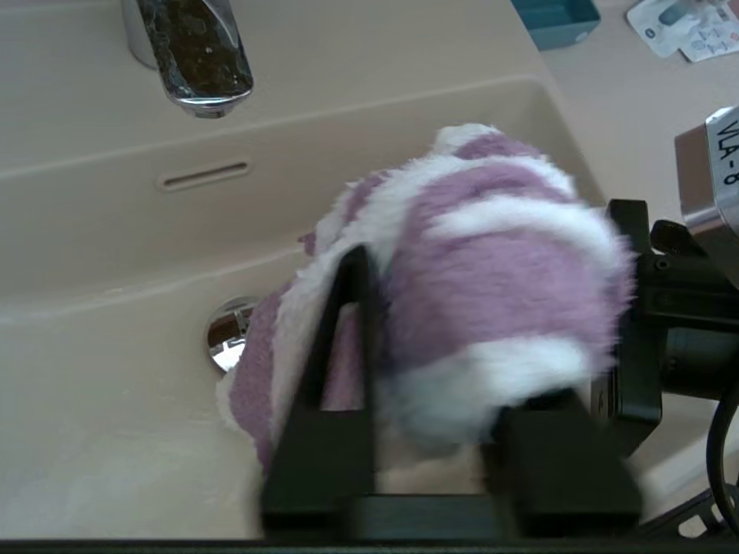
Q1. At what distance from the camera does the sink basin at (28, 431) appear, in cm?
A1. 36.1 cm

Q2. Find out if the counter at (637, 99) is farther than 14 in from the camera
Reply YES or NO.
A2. YES

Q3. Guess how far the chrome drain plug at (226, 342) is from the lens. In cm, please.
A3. 41.8 cm

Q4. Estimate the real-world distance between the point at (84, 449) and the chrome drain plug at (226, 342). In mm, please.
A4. 129 mm

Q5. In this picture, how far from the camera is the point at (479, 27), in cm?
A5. 44.2 cm

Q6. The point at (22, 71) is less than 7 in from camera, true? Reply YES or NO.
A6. NO

